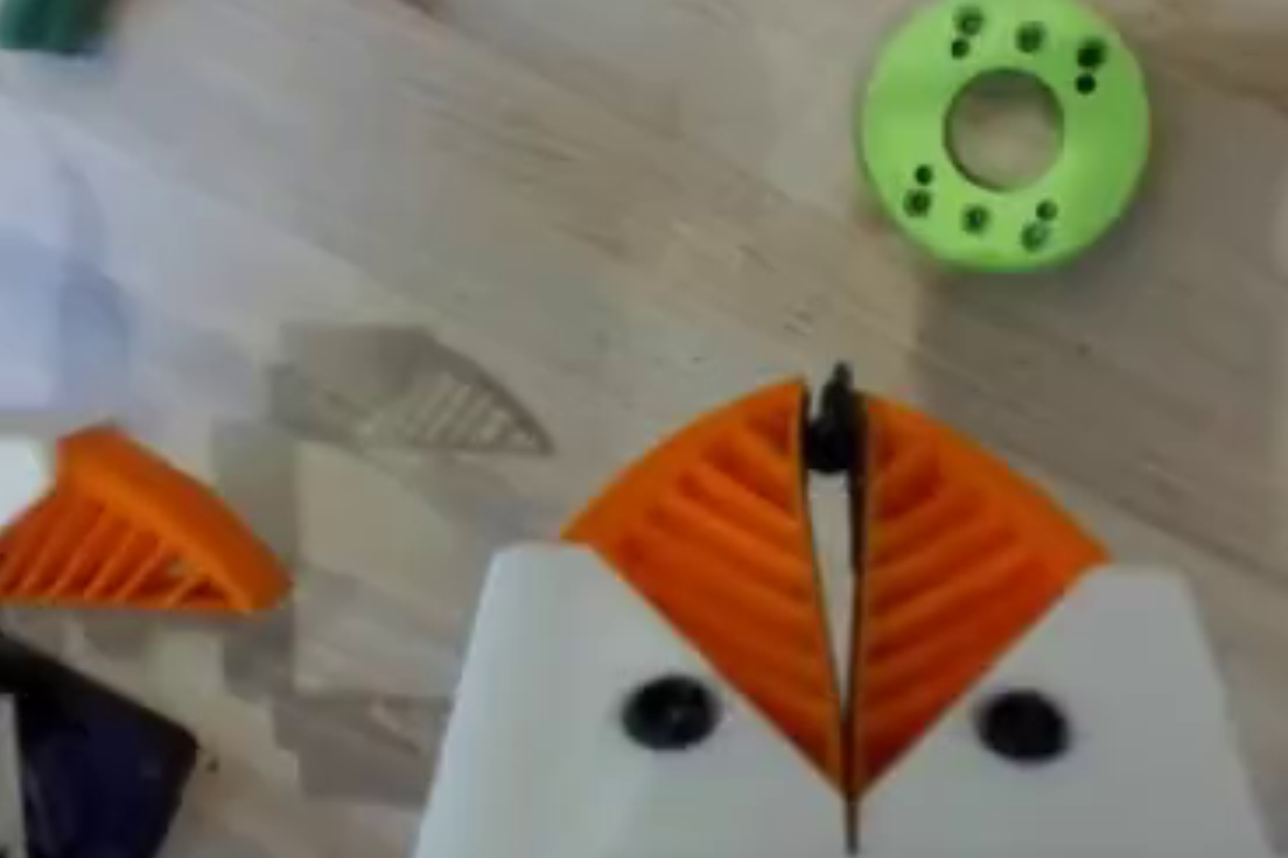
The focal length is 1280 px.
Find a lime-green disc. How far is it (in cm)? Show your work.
Pixel: (1027, 29)
Edge pixels: (859, 127), (1149, 127)
Apparent span = 1149 - 859 = 290 px
Physical span ~ 8.9 cm
Distance = focal length * physical span / apparent span = 1280 * 8.9 / 290 = 39.3 cm
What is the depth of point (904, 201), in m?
0.41
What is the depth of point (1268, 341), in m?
0.42
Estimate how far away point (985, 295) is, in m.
0.42
